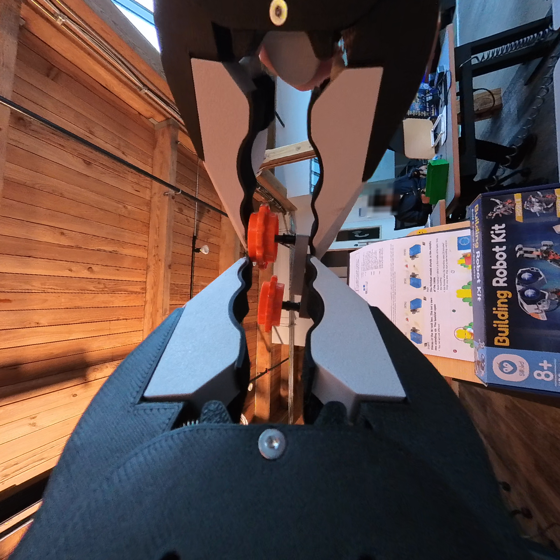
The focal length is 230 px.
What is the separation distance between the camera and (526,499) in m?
1.980

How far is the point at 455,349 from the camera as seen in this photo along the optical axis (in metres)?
0.506

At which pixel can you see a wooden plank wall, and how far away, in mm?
(75, 242), 1969 mm

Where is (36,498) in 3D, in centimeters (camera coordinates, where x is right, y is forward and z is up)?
(-146.2, 141.1, -131.0)

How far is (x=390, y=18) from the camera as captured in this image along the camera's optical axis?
0.073m

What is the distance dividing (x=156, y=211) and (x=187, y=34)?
112.96 inches

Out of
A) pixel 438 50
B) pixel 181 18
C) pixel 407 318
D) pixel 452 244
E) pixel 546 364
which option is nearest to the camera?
pixel 181 18

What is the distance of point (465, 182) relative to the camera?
1582 mm

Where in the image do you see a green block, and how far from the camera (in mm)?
[436, 181], 1700 mm

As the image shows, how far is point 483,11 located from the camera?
2736 mm

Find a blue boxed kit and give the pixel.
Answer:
(515,288)

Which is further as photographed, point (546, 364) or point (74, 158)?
point (74, 158)

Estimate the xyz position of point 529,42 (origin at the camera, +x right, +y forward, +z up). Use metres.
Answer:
(1.538, 1.448, 1.464)

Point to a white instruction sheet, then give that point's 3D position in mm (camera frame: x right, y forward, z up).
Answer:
[409, 297], at (316, 575, -42)

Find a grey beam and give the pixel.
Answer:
(300, 272)

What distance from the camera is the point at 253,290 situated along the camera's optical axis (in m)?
4.562

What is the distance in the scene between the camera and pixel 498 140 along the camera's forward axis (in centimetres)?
235.7

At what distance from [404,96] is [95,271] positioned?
2.633 meters

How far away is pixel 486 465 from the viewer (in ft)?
0.164

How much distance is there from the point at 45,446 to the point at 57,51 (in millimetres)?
3075

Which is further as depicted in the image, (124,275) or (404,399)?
(124,275)

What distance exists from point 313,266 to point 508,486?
3662mm

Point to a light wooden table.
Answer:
[439, 368]
